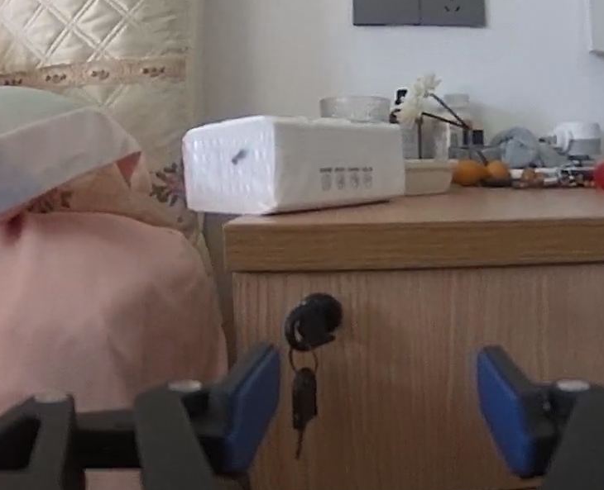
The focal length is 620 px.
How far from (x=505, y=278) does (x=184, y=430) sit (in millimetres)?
265

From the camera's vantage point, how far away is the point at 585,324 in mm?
321

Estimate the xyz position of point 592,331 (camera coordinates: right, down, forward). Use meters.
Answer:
(0.165, 0.052, 0.321)

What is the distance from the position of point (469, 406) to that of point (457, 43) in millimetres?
543

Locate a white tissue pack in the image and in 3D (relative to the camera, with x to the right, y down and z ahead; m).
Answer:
[296,163], at (-0.004, -0.049, 0.364)

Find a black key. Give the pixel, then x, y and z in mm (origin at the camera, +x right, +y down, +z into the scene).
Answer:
(313,320), at (5, 39, 314)

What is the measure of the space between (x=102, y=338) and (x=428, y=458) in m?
0.202

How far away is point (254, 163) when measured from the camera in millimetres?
363

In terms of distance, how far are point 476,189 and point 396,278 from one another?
25.3 cm

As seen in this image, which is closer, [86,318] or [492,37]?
[86,318]

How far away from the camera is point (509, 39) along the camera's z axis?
0.730m

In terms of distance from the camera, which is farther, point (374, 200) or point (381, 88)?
point (381, 88)

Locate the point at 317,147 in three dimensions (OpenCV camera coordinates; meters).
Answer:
(0.009, -0.060, 0.377)

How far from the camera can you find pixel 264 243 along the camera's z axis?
1.053ft

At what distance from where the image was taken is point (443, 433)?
0.338 metres

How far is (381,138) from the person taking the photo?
427 millimetres

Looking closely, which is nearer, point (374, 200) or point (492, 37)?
point (374, 200)

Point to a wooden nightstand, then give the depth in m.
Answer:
[532, 229], 0.308 m

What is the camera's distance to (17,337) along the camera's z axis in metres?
0.272

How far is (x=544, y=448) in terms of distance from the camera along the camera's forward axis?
94mm
